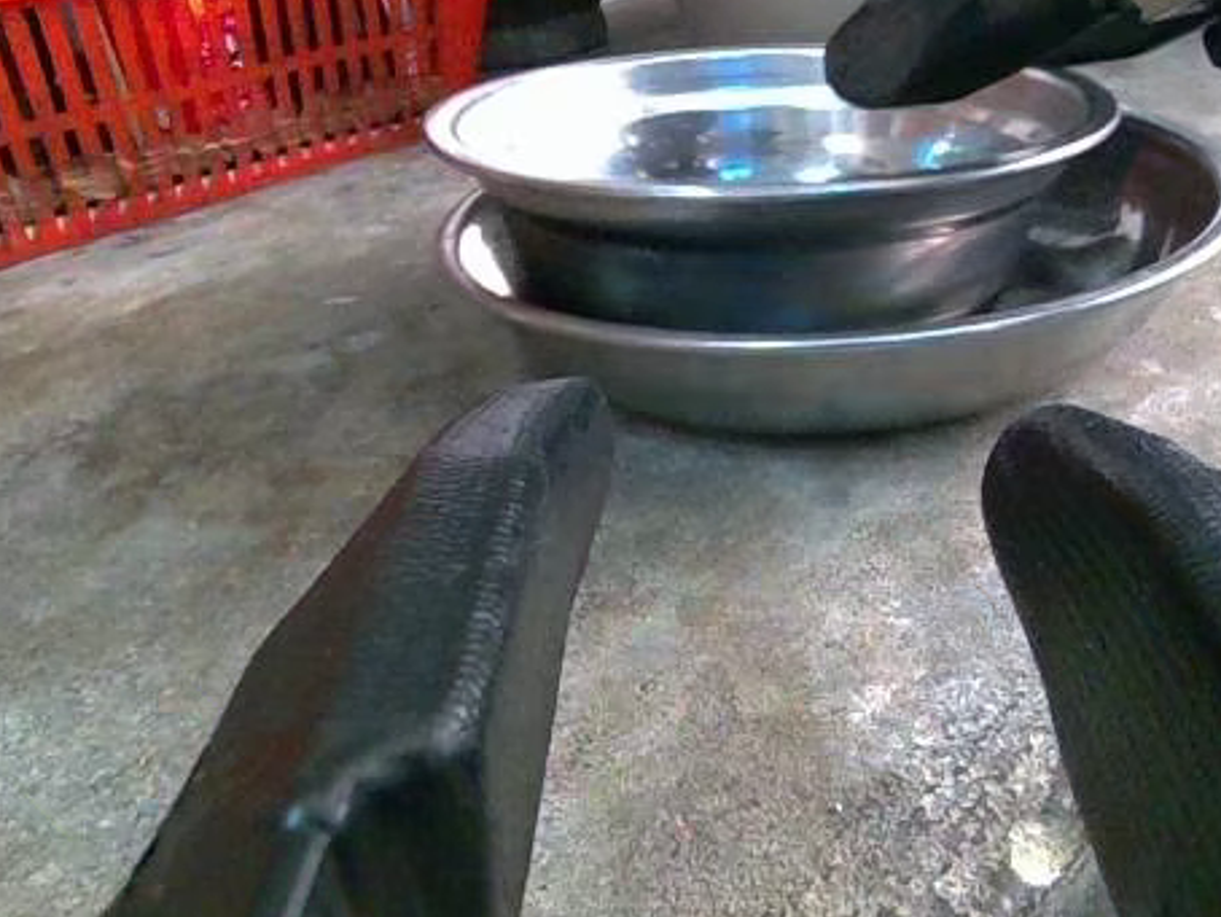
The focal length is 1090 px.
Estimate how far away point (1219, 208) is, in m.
0.198
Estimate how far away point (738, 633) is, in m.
0.152
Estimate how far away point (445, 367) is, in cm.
24.0
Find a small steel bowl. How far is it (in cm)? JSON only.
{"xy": [684, 189], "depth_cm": 18.5}
